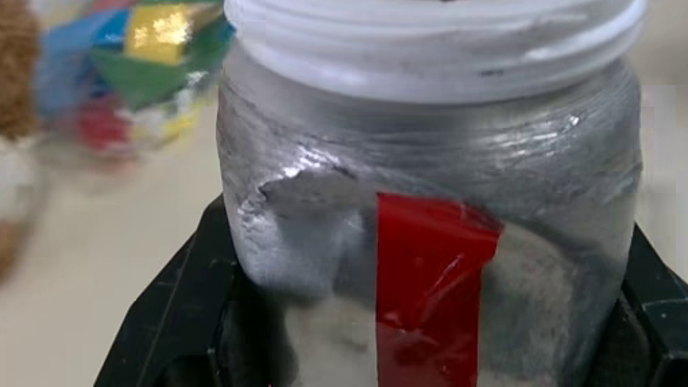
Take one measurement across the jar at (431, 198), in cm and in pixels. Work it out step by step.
Actual size ≈ 4.7 cm
Edge pixels: (224, 192), (633, 204)
Size in the image = sqrt((633 - 224)^2 + (204 - 192)^2) = 409 px
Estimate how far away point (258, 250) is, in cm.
6.1
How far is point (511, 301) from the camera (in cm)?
5.6
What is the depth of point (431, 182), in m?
0.053
